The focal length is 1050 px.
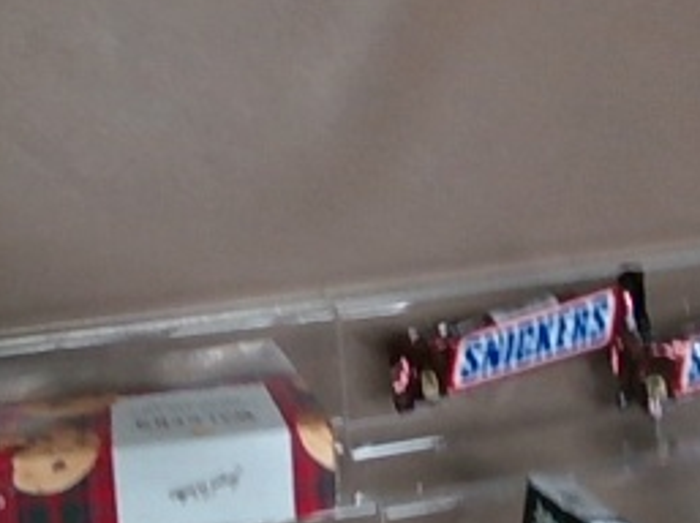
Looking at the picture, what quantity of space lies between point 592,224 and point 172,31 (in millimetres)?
248

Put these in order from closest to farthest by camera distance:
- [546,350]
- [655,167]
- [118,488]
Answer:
1. [118,488]
2. [546,350]
3. [655,167]

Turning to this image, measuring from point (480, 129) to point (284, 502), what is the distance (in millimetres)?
230

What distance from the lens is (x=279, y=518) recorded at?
44.3 cm

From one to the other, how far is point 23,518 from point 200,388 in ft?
0.400

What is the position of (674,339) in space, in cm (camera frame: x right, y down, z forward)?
(16.7, 4.0, 55.4)

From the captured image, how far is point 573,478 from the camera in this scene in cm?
59.0

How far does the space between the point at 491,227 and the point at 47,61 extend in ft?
0.806

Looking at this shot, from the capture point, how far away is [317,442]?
444mm

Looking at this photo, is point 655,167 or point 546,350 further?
point 655,167

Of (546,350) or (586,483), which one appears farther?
(586,483)

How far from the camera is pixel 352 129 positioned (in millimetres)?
545

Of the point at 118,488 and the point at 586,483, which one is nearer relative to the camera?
the point at 118,488

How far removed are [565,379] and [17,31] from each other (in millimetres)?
340

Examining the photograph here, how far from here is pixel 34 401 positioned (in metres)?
0.515

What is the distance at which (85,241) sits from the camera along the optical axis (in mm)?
520

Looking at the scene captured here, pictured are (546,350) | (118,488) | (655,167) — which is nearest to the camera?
(118,488)

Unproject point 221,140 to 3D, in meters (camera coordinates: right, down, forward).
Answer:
(-0.066, -0.062, 0.531)

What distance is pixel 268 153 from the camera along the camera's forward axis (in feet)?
1.761

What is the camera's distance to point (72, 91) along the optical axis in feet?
1.678

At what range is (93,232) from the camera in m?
0.520

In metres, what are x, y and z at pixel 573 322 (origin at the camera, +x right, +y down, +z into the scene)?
(0.111, 0.030, 0.533)

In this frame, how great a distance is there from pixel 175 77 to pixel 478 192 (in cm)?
17.0
